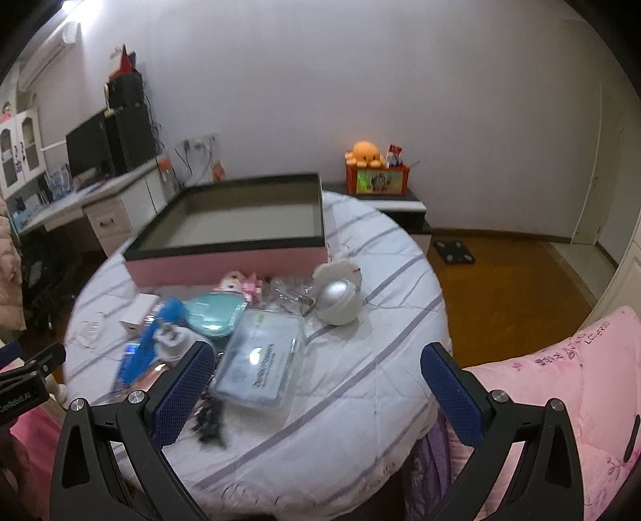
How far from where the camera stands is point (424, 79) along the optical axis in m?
0.99

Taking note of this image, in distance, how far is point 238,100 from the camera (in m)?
1.07

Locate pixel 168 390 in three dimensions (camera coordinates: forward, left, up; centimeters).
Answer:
(6.8, 5.1, -4.0)

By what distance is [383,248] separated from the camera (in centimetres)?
33.7

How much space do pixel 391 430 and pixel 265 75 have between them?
149.8cm

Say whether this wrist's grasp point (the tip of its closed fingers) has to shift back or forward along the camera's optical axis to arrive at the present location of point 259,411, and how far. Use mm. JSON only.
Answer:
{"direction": "forward", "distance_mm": 44}

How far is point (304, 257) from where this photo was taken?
0.895ft

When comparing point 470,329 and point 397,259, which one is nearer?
point 397,259

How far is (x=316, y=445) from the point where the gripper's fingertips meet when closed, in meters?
0.09

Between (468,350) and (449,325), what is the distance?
16.4 centimetres

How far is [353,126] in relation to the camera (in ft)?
3.97

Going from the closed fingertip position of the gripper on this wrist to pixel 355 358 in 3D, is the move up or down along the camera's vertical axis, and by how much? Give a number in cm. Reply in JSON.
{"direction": "down", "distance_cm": 3.8}

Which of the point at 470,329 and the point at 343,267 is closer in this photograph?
the point at 343,267

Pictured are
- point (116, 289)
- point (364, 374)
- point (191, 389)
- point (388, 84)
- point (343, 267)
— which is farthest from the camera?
point (388, 84)

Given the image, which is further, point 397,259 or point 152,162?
point 152,162

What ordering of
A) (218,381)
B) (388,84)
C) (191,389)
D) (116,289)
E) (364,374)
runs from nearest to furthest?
1. (191,389)
2. (218,381)
3. (364,374)
4. (116,289)
5. (388,84)

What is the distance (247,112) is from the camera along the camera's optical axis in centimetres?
112.8

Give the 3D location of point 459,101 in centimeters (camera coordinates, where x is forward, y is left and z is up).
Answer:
(105.4, -89.3, 107.2)

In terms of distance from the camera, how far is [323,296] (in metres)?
0.24

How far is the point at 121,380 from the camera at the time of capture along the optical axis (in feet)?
0.55

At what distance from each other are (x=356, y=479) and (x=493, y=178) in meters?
1.98

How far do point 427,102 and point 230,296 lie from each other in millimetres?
1536

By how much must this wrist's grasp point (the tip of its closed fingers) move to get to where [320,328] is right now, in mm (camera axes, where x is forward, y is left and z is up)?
(109, -4, -16)

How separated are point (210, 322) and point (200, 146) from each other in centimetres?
140.6

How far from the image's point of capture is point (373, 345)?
220 millimetres

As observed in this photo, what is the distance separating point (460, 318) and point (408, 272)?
1.04 m

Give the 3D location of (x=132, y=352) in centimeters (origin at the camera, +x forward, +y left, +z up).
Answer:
(19.6, 19.1, -8.1)
